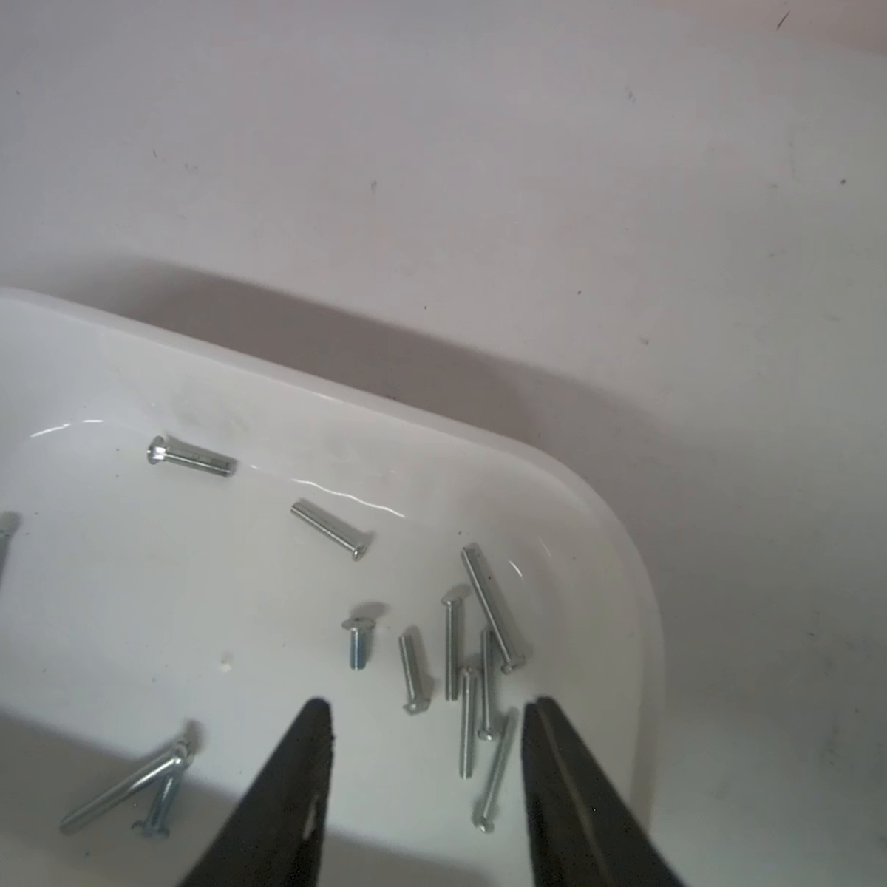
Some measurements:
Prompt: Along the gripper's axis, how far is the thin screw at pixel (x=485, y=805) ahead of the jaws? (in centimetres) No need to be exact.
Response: In the gripper's forward direction, the gap from the tips to the thin screw at pixel (x=485, y=805) measures 4 centimetres.

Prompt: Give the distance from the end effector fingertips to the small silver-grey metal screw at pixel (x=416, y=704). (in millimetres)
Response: The small silver-grey metal screw at pixel (x=416, y=704) lies roughly 89 millimetres from the fingertips.

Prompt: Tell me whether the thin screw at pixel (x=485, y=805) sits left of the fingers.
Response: Nope.

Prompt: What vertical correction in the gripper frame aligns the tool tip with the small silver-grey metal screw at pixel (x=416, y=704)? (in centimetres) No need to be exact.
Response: For the arm to point straight at the small silver-grey metal screw at pixel (x=416, y=704), its up/down shift in the gripper's frame is 7 centimetres down.

